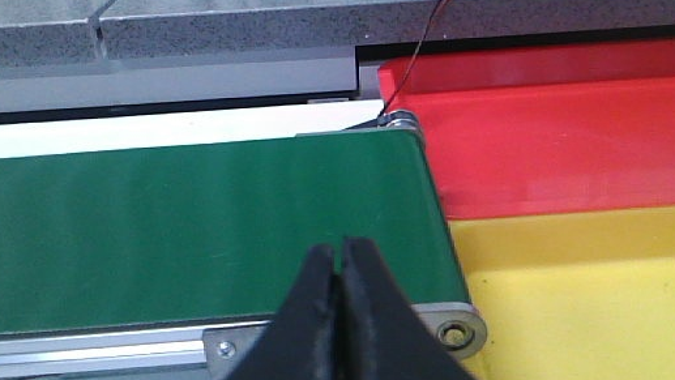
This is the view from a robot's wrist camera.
Question: Distance of the yellow tray located at (618, 311) from the lens? Use a full sentence.
Answer: The depth of the yellow tray located at (618, 311) is 13.5 inches.

Question: Tell me whether the yellow tray located at (618, 311) is left or right of the end effector. Use a full sentence.
Answer: With the gripper as reference, the yellow tray located at (618, 311) sits to the right.

Question: Would you say the end effector should go up or down, in its camera view, to point directly at the yellow tray located at (618, 311)? Use a full sentence.
Answer: The gripper, to aim squarely at the yellow tray located at (618, 311), must move in the image down.

